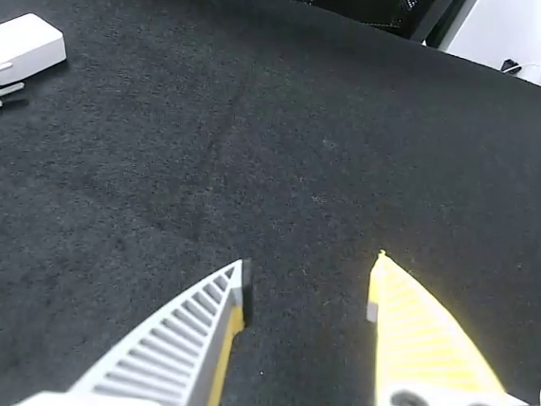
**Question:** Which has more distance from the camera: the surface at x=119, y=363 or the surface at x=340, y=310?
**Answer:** The surface at x=340, y=310 is the more distant one.

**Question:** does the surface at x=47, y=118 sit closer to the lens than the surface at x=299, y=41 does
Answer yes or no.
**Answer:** yes

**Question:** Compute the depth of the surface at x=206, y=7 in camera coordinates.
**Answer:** Somewhere near 33.5 cm.

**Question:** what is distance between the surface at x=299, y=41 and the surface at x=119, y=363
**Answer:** Looks like 30.5 cm.

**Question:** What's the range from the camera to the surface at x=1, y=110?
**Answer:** The camera is 23.0 cm from the surface at x=1, y=110.

